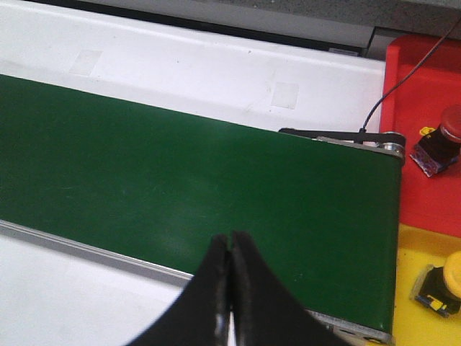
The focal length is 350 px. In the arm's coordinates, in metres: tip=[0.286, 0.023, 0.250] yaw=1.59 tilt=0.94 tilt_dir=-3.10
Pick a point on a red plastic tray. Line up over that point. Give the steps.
Red plastic tray: pixel (431, 200)
Where the gripper would land: (242, 335)
Error right in the picture: about 0.197 m
Error up in the picture: about 0.132 m
Picture right, in the arm's axes = (cos(yaw), sin(yaw)) = (cos(1.59), sin(1.59)) = (-0.019, 1.000)
Picture up, in the arm's axes = (-sin(yaw), cos(yaw)) = (-1.000, -0.019)
Move = error right * picture right + error up * picture up = 0.197 * (-0.019, 1.000) + 0.132 * (-1.000, -0.019) = (-0.136, 0.194) m
Goal = tip + move = (0.286, 0.023) + (-0.136, 0.194) = (0.150, 0.217) m
Distance to move = sqrt((-0.136)^2 + 0.194^2) = 0.237 m
Lined up before moving (within 0.02 m)? 0.237 >= 0.02, so no
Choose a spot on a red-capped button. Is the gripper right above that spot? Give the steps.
Red-capped button: pixel (451, 113)
Where the gripper would land: (242, 335)
Error right in the picture: about 0.200 m
Error up in the picture: about 0.183 m
Picture right, in the arm's axes = (cos(yaw), sin(yaw)) = (cos(1.59), sin(1.59)) = (-0.019, 1.000)
Picture up, in the arm's axes = (-sin(yaw), cos(yaw)) = (-1.000, -0.019)
Move = error right * picture right + error up * picture up = 0.200 * (-0.019, 1.000) + 0.183 * (-1.000, -0.019) = (-0.187, 0.197) m
Goal = tip + move = (0.286, 0.023) + (-0.187, 0.197) = (0.099, 0.220) m
Distance to move = sqrt((-0.187)^2 + 0.197^2) = 0.272 m
Lined up (within 0.02 m)? 0.272 >= 0.02, so no
